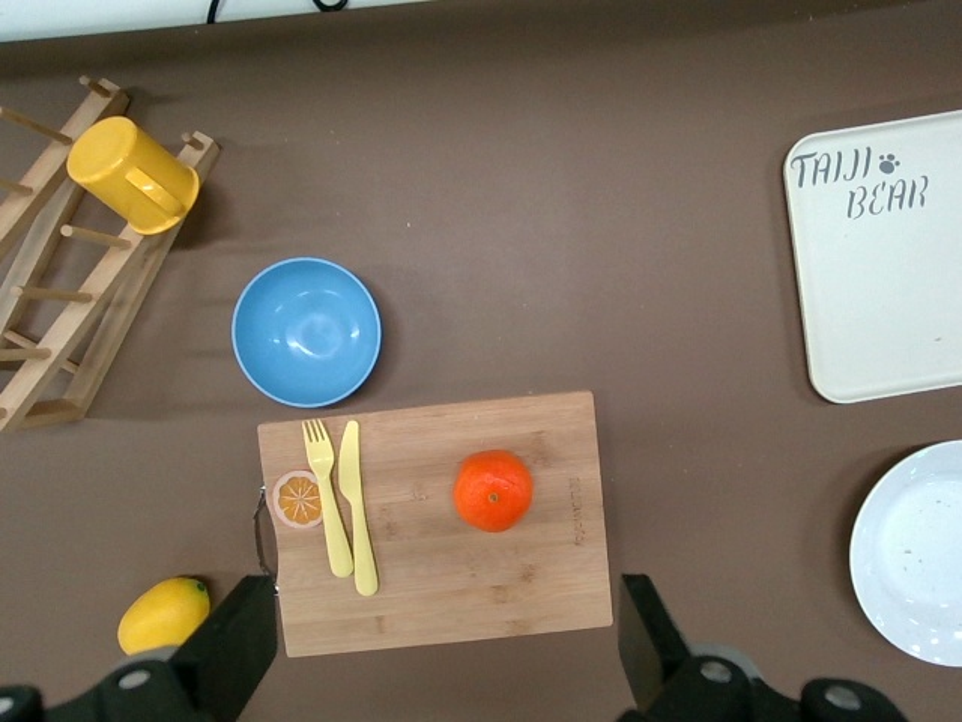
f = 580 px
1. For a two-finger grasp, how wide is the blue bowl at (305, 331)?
13.3 cm or so.
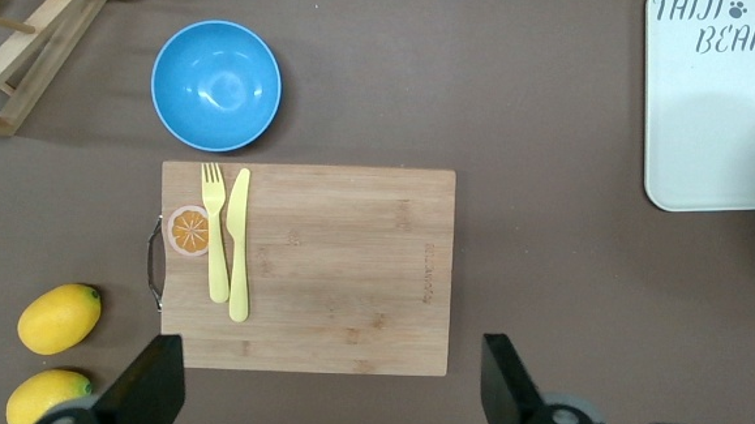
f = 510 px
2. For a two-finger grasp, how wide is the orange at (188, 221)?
4.7 cm or so.
